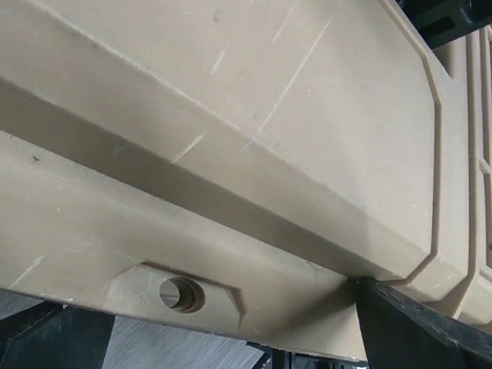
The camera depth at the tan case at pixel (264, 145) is 8 centimetres.
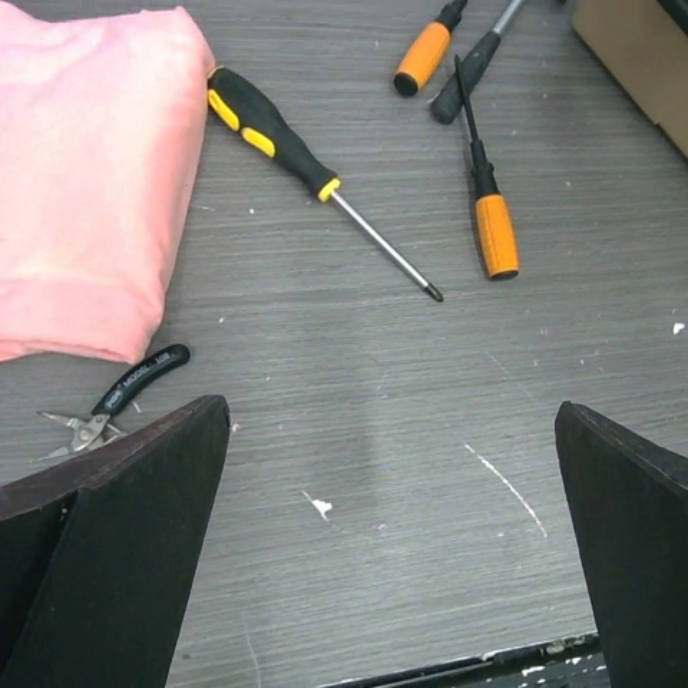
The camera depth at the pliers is 31 centimetres.
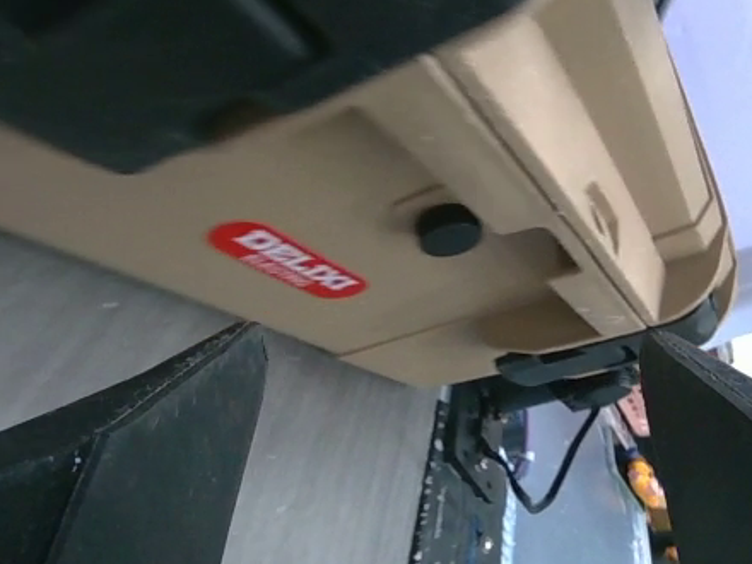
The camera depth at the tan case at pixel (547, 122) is 17 centimetres.
